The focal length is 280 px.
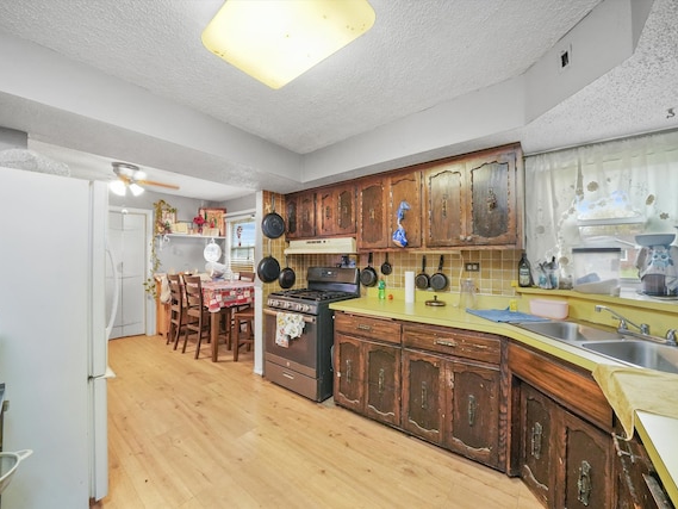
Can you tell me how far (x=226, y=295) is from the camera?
13.0 ft

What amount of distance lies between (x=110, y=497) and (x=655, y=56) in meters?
3.36

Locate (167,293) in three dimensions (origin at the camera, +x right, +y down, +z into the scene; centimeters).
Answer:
(-275, 64, 473)

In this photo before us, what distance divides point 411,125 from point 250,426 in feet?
8.69

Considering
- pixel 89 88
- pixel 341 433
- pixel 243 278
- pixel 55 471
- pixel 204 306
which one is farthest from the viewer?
pixel 243 278

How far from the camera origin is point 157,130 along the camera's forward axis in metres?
1.90

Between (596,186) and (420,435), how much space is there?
210cm

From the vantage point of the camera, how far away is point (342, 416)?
233 centimetres

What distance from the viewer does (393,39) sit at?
137 centimetres

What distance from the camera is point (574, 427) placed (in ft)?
4.03

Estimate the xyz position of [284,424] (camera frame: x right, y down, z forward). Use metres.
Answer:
(-0.42, 1.35, 2.25)

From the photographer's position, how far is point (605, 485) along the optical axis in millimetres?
1098

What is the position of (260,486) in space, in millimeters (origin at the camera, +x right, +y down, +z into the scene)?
(-450, 1358, 1669)

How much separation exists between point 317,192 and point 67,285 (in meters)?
2.14

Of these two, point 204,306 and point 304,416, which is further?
point 204,306

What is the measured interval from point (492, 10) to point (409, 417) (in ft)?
7.90

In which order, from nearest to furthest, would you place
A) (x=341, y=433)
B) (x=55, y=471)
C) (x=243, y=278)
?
(x=55, y=471)
(x=341, y=433)
(x=243, y=278)

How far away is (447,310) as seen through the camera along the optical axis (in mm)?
2178

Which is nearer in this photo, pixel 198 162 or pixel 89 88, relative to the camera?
pixel 89 88

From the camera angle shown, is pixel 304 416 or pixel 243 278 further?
pixel 243 278

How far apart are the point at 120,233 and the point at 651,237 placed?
6201mm

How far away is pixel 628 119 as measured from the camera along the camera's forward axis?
1.48 metres

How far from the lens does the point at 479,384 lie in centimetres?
170
